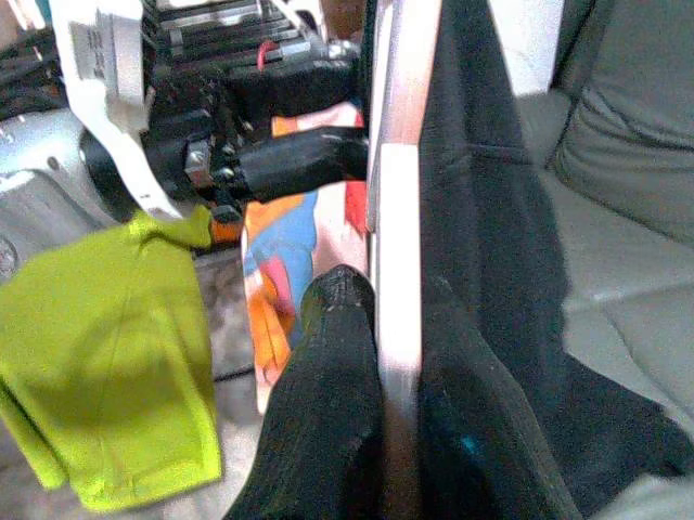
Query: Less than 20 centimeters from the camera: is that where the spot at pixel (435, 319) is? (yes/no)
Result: yes
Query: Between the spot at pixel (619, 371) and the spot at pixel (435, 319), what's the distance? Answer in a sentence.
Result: A string stretched from the spot at pixel (619, 371) to the spot at pixel (435, 319) would measure 61.7 centimeters.
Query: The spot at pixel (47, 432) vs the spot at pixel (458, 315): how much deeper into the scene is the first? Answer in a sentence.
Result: Taking the spot at pixel (458, 315) as the reference, the spot at pixel (47, 432) is farther away by 52.6 centimeters.
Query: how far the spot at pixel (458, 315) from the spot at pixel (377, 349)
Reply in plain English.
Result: Straight-line distance, the spot at pixel (458, 315) to the spot at pixel (377, 349): 1.6 centimeters.
